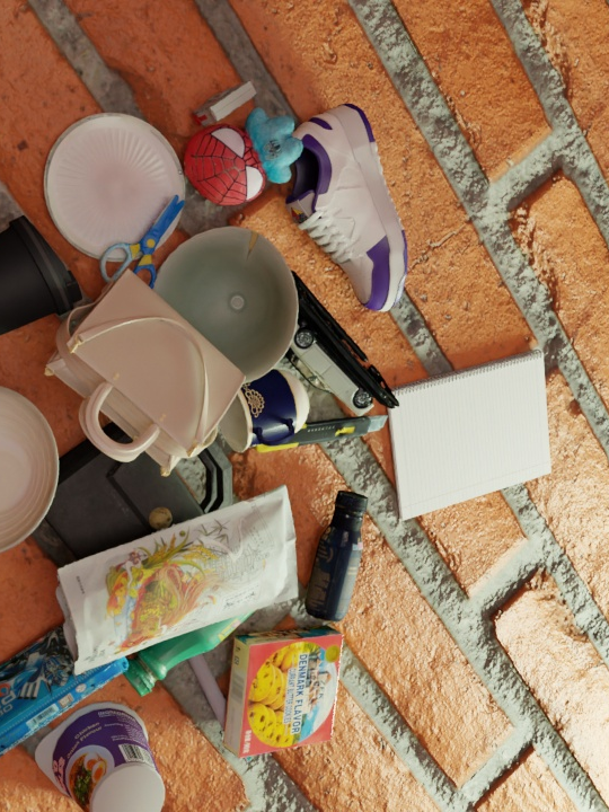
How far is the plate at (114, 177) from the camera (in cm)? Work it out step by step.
Edges: (58, 230), (159, 131)
Actual size across the line of sight ≈ 15.2 cm
Size in the image = √((159 - 58)² + (230 - 131)²) = 141 px
Focal length ≈ 1030 px
Depth = focal length × actual size / size in the image = 1030 × 15.2 / 141 = 111.0 cm
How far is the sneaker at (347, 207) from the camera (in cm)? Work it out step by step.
Edges: (314, 116), (376, 310)
Actual size across the line of sight ≈ 23.5 cm
Size in the image = √((376 - 314)² + (310 - 116)²) = 204 px
Depth = focal length × actual size / size in the image = 1030 × 23.5 / 204 = 118.7 cm
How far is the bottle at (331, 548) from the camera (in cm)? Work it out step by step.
Edges: (353, 491), (321, 619)
Actual size across the line of sight ≈ 16.3 cm
Size in the image = √((353 - 321)² + (619 - 491)²) = 132 px
Depth = focal length × actual size / size in the image = 1030 × 16.3 / 132 = 127.2 cm
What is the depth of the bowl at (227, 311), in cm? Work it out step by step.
Edges: (176, 247), (284, 355)
Actual size across the line of sight ≈ 17.1 cm
Size in the image = √((284 - 176)² + (355 - 247)²) = 153 px
Depth = focal length × actual size / size in the image = 1030 × 17.1 / 153 = 115.1 cm
